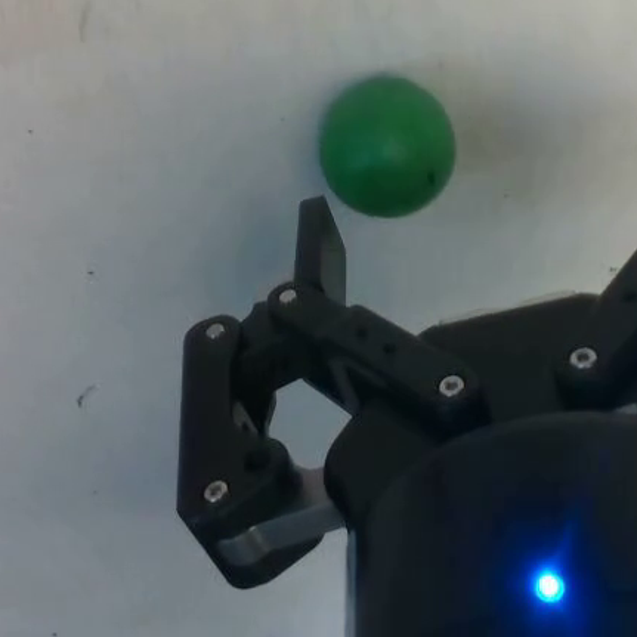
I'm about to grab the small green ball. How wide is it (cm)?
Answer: ~4.1 cm.
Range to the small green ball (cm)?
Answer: ~26.1 cm.
